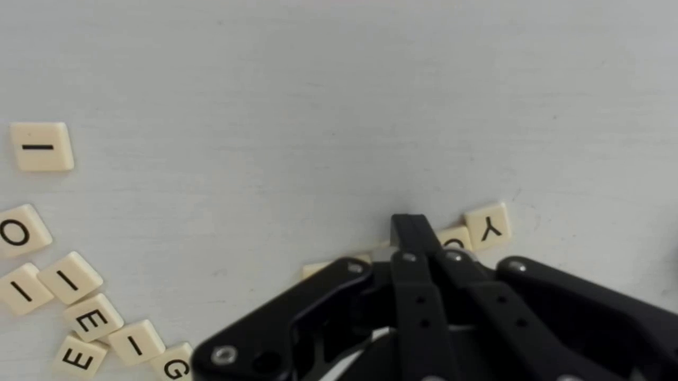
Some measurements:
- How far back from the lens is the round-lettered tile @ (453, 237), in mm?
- 178 mm.
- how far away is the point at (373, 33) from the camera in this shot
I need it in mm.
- 149 mm.
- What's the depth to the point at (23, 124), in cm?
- 14.7 cm.
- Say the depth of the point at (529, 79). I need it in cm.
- 16.0 cm.
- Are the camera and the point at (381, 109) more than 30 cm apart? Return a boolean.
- False
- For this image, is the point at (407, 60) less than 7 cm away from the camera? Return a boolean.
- False
